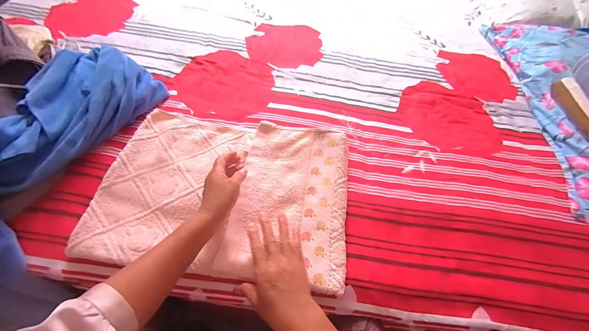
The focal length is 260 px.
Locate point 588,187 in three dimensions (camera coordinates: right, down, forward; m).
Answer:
(0.645, 0.048, 0.568)

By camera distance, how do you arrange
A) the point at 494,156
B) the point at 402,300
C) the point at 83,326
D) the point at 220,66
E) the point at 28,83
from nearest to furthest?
1. the point at 83,326
2. the point at 402,300
3. the point at 28,83
4. the point at 494,156
5. the point at 220,66

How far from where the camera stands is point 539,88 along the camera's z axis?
0.755 metres

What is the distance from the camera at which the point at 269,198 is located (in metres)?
0.496

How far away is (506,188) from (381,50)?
0.532 metres

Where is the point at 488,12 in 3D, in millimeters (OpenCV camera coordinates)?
(765, -601, 1019)

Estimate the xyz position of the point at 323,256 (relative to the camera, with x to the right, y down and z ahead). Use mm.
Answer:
(49, 156, 444)

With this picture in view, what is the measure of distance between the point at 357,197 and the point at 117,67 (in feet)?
1.938

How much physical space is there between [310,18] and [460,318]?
0.955 metres

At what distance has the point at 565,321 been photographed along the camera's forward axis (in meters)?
0.451

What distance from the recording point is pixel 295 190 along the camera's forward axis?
504 millimetres

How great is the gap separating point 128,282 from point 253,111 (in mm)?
445

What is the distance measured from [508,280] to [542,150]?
0.400 m

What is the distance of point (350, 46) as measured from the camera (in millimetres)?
829

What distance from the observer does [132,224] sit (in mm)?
468

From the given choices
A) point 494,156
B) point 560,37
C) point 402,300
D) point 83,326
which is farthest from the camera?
point 560,37

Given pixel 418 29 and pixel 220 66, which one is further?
pixel 418 29

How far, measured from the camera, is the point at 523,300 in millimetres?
449

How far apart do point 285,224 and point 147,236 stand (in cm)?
24.8

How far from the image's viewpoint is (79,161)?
0.522 m

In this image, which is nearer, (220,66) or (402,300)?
(402,300)

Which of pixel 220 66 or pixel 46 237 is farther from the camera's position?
pixel 220 66

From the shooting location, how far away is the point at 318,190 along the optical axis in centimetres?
50.7
